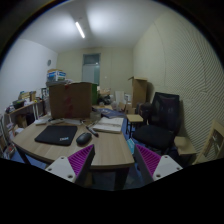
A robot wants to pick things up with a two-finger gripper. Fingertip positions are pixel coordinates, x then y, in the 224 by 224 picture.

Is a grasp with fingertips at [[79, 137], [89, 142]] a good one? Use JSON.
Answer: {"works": true}

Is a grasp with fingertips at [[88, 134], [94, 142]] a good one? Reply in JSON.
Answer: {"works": false, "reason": "slips"}

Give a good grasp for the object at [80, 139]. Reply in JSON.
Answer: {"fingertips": [[74, 141], [88, 144]]}

